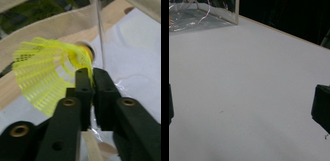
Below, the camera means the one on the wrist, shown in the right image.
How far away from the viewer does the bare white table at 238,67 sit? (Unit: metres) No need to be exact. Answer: That's 0.27 m.
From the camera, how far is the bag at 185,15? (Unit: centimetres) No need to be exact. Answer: Estimated at 43 cm.
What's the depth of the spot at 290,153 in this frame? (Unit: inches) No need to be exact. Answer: I'd estimate 6 in.
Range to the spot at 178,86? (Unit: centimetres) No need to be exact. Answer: Around 19 cm.
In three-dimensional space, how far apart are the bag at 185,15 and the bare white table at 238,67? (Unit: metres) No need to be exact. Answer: It's about 0.30 m.
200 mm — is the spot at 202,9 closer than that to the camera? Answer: no
